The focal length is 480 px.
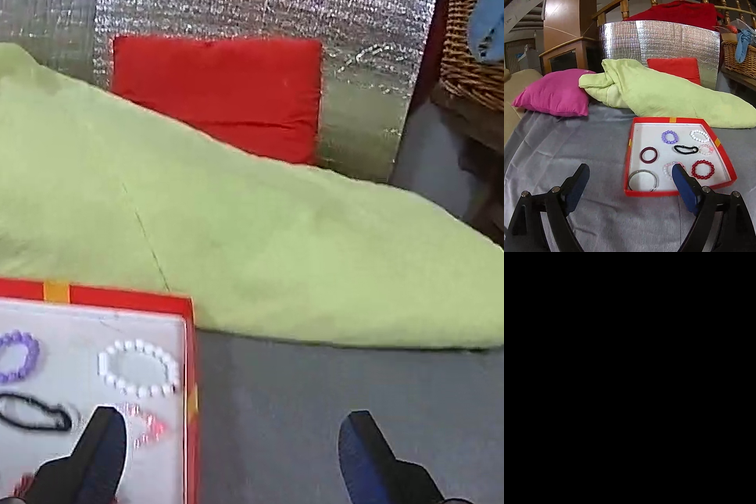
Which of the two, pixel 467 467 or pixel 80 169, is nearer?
pixel 467 467

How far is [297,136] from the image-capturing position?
2.912ft

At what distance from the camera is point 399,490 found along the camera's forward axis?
81 mm

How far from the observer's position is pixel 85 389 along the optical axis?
33.5 cm

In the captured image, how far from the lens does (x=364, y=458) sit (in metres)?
0.10

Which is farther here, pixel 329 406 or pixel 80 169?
pixel 80 169

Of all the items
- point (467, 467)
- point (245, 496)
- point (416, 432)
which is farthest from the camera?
point (416, 432)

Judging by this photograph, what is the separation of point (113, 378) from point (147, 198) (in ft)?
0.54

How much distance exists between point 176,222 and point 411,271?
9.02 inches

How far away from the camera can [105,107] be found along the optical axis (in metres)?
0.49

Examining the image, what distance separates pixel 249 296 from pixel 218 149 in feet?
0.59

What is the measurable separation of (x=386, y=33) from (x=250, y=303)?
2.380 feet

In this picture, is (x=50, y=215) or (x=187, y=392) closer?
(x=187, y=392)

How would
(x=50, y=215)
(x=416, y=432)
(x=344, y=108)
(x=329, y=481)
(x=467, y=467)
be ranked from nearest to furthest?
1. (x=329, y=481)
2. (x=467, y=467)
3. (x=416, y=432)
4. (x=50, y=215)
5. (x=344, y=108)

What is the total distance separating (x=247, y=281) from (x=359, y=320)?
0.11m

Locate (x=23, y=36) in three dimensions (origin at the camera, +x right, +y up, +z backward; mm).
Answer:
(-475, 468, -862)

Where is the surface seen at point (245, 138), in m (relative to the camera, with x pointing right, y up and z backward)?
(-0.010, 0.209, -0.870)

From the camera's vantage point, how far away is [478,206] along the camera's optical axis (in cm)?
105.7

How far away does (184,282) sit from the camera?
43.4cm

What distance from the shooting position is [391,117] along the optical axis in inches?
37.79

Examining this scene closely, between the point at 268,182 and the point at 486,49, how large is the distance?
375mm

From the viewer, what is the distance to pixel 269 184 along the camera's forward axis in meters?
0.48

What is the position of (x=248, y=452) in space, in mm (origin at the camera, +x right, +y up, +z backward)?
(-2, -142, -321)
